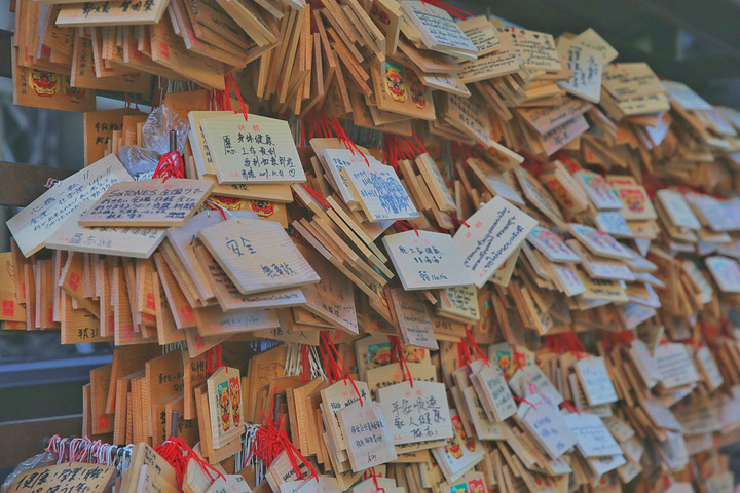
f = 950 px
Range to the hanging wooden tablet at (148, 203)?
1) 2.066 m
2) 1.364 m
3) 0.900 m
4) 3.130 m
3) 0.900 m
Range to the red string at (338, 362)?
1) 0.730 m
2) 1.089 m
2) 1.089 m
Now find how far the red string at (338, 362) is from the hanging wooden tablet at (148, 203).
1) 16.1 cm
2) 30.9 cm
2) 30.9 cm
